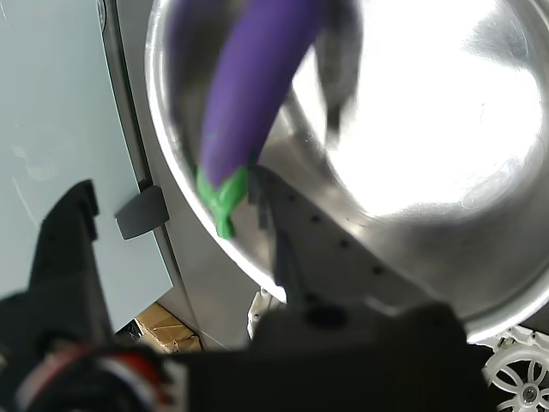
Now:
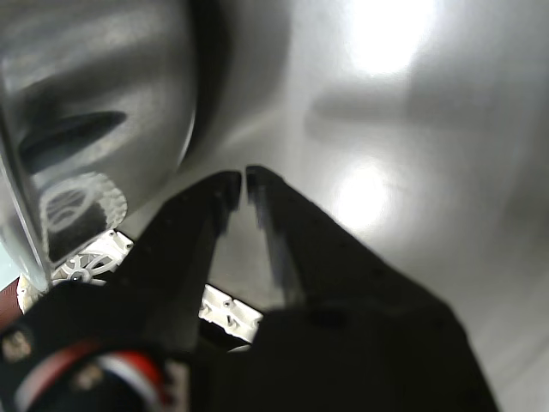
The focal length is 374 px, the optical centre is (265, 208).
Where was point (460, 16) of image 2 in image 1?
out of view
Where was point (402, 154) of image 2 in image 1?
out of view
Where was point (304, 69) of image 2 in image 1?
out of view
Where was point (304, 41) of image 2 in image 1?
out of view
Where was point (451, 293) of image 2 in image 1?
out of view
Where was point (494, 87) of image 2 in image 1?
out of view
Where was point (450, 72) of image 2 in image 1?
out of view
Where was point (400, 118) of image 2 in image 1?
out of view
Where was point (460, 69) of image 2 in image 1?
out of view
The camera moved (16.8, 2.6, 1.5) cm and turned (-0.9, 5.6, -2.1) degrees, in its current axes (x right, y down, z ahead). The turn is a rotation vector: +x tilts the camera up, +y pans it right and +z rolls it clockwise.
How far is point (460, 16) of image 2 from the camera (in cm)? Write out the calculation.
In image 1: out of view, so can't triangulate
Estimated depth ≈ 8.7 cm
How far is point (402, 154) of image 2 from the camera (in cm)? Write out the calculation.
In image 1: out of view, so can't triangulate
Estimated depth ≈ 12.8 cm
